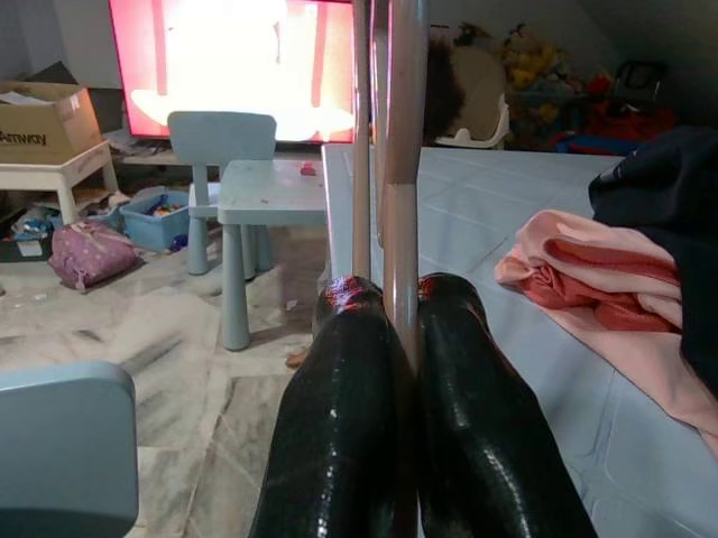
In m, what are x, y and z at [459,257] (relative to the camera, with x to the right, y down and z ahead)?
(0.077, -0.008, 0.365)

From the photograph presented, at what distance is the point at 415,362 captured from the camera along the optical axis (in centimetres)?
7.6

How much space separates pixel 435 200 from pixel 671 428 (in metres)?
0.34

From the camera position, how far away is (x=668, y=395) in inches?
8.64

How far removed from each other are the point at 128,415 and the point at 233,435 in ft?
2.56

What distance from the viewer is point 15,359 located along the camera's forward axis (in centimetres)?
128.3

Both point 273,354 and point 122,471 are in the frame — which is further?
point 273,354

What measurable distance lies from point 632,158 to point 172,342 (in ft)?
4.37

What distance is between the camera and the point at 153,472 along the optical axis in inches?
39.07

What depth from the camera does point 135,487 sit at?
1.295 ft

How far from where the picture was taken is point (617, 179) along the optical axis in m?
0.37

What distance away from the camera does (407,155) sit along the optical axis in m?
0.08

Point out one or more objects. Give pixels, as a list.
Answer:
- bright pink-white screen (242, 66)

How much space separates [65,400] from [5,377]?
1.78 inches

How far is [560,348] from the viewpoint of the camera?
0.837ft

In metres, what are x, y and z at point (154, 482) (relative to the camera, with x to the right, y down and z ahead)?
(-0.447, 0.464, 0.972)

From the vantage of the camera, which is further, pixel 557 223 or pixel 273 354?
pixel 273 354
